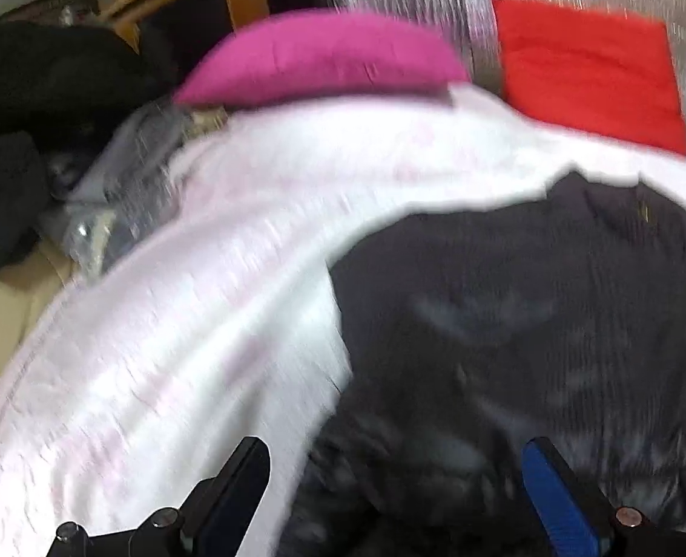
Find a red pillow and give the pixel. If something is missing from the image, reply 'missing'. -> x=588, y=71
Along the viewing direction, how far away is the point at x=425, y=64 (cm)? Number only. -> 38
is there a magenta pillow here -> Yes
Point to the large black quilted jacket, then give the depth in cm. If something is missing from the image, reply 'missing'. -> x=606, y=349, 13 cm
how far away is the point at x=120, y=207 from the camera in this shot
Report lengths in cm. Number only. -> 43
